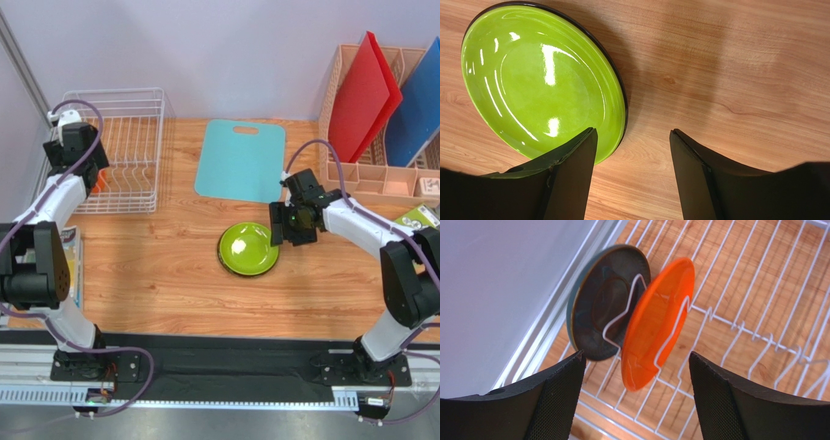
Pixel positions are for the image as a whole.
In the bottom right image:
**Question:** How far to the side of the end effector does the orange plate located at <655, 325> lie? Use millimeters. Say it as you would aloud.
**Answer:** right nineteen millimetres

